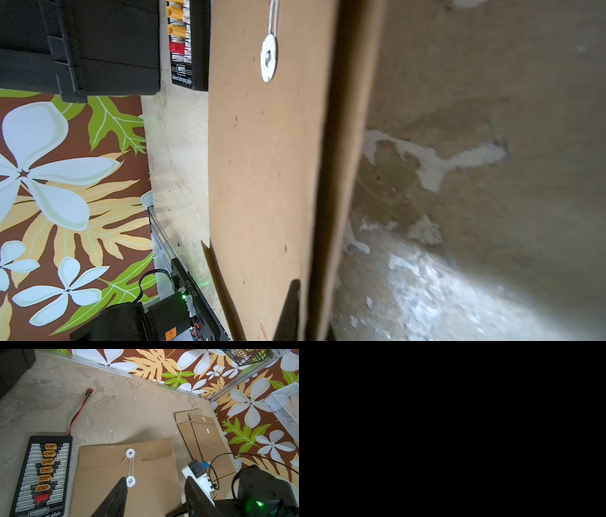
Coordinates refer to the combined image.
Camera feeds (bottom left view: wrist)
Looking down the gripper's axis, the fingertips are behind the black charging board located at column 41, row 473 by 7.9 cm.
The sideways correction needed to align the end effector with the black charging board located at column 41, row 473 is 21.5 cm left.
